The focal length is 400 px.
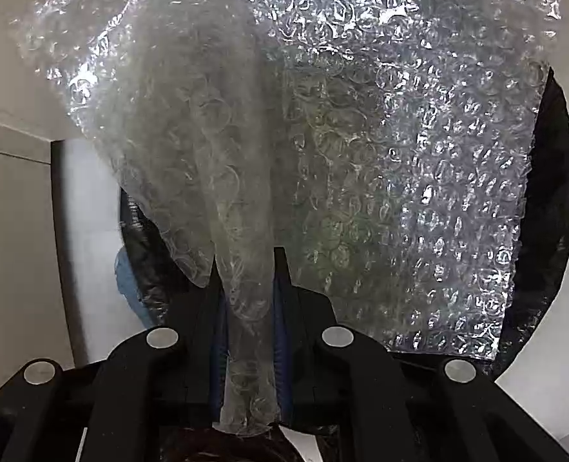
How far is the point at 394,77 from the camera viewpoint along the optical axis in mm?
134

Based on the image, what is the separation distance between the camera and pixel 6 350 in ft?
1.547

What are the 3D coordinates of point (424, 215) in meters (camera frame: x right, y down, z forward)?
(0.052, -0.005, 0.141)

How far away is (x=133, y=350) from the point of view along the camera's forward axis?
74mm

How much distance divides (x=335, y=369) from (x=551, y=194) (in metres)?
0.237

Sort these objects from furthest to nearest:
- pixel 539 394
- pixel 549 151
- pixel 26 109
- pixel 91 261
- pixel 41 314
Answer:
pixel 539 394, pixel 91 261, pixel 41 314, pixel 26 109, pixel 549 151

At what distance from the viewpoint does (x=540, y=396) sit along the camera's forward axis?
87.4cm

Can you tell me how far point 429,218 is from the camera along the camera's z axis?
0.142 m

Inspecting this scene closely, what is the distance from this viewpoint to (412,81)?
13.6 centimetres

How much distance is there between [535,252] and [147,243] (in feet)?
0.811

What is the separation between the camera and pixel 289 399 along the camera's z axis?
73 millimetres

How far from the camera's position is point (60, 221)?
0.740 metres

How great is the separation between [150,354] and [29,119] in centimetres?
55.1

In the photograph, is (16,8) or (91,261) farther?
(91,261)

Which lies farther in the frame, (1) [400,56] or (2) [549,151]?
(2) [549,151]

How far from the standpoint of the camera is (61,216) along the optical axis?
740 mm

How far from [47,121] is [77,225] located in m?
0.300

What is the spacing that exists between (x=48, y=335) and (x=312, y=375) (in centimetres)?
72.2

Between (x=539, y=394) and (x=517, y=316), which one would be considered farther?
(x=539, y=394)

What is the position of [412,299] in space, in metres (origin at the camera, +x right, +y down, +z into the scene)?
(0.049, 0.027, 0.145)

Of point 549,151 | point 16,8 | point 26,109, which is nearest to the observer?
point 16,8

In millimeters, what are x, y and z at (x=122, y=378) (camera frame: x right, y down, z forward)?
(-29, 29, 67)
